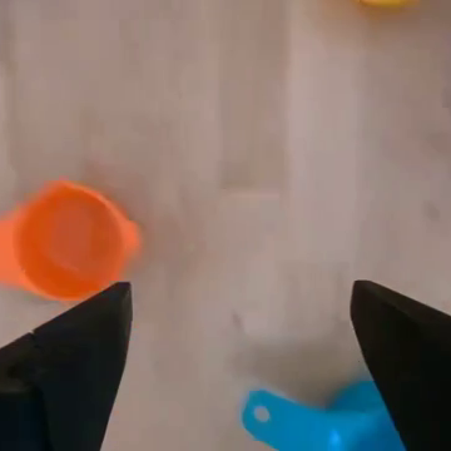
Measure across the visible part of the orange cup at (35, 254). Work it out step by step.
True size ≈ 6.1 cm
Endpoints: (14, 210), (57, 299)
Size in the image = sqrt((57 - 14)^2 + (299 - 210)^2) = 99 px
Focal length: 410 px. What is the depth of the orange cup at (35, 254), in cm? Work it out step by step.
Distance = focal length * true size / size in the image = 410 * 6.1 / 99 = 25.3 cm
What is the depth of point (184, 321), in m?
0.29
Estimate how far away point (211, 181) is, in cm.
28.0
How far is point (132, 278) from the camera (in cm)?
28.5
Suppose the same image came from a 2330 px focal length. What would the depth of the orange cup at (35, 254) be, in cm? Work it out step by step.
Distance = focal length * true size / size in the image = 2330 * 6.1 / 99 = 143.6 cm
